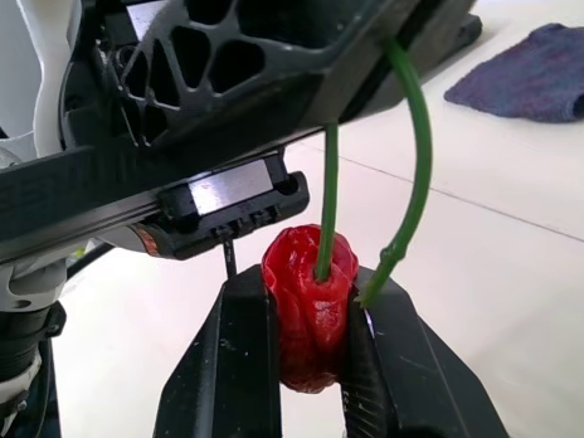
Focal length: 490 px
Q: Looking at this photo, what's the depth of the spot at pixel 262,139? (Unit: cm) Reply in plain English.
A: Along the camera's viewing axis, the spot at pixel 262,139 is 7.2cm out.
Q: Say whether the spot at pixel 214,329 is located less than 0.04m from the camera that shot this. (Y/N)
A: N
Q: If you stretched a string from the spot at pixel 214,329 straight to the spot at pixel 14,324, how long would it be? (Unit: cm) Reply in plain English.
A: The spot at pixel 214,329 and the spot at pixel 14,324 are 18.7cm apart.
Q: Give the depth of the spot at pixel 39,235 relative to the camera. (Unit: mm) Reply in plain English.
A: Relative to the camera, the spot at pixel 39,235 sits at a depth of 92mm.
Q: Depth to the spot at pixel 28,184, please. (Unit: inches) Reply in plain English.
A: In camera coordinates, the spot at pixel 28,184 has a depth of 3.6in.
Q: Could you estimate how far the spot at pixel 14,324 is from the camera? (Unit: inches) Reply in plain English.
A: The z-distance from the camera to the spot at pixel 14,324 is 8.4in.
